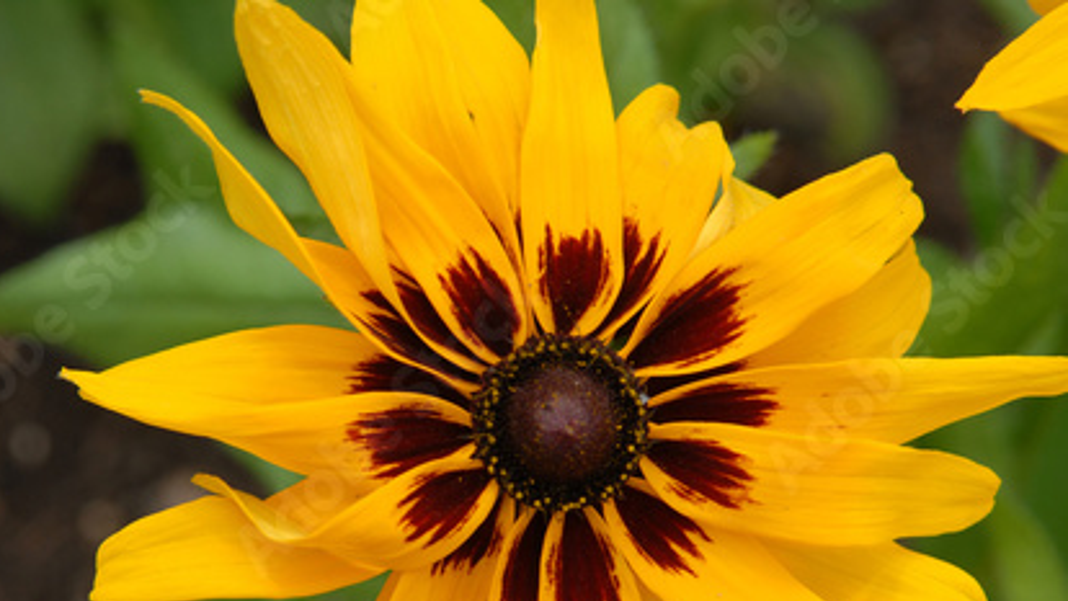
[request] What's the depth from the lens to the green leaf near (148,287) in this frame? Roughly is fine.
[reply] 12 in.
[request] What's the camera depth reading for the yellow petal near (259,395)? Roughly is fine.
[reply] 10 in.
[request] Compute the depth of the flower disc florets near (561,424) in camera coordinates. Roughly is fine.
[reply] 10 in.
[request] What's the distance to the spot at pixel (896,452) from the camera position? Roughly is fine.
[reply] 10 in.
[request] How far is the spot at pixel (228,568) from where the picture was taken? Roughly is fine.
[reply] 10 in.
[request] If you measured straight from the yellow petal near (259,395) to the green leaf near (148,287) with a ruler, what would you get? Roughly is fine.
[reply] 3 in.
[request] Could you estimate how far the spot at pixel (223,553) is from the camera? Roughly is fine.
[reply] 10 in.
